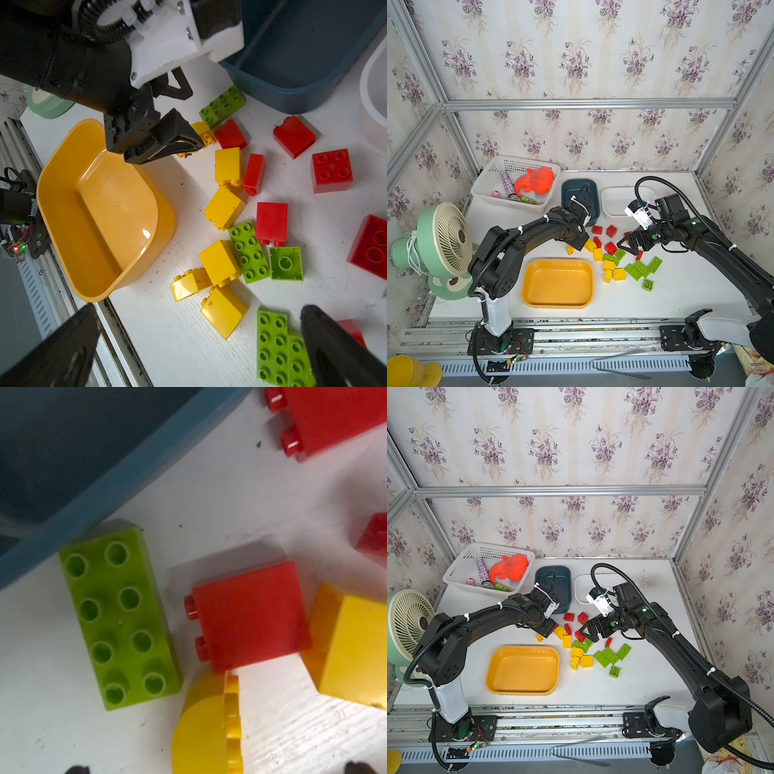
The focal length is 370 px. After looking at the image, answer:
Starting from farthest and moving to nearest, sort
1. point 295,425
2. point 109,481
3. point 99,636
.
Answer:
1. point 99,636
2. point 295,425
3. point 109,481

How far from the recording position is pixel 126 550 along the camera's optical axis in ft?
0.458

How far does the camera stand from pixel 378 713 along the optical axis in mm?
147

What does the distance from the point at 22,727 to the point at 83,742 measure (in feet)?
0.088

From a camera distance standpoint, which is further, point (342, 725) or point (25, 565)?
point (342, 725)

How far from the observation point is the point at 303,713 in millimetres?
151

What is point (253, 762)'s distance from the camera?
15.6 cm

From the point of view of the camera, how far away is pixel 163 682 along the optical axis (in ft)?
0.473

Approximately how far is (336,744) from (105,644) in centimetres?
10.3

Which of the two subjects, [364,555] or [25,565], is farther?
[364,555]

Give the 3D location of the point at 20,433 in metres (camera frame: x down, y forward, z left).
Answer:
(-0.052, 0.144, 0.065)

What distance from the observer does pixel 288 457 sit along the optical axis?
130 mm

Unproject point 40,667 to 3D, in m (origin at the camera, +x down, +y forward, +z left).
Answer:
(0.034, 0.160, 0.064)

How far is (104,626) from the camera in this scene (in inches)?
5.74

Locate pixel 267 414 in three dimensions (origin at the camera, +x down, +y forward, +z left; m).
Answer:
(-0.059, 0.136, -0.028)

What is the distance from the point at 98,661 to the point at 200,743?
0.049 meters

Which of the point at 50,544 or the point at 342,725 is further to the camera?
the point at 342,725

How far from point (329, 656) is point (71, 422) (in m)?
0.122

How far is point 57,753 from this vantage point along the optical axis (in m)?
0.165

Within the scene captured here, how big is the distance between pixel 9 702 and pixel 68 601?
0.163 feet

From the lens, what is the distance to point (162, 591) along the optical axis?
0.493 feet

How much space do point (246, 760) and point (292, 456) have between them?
0.119 metres

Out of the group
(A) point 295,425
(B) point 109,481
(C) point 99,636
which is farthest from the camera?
(C) point 99,636
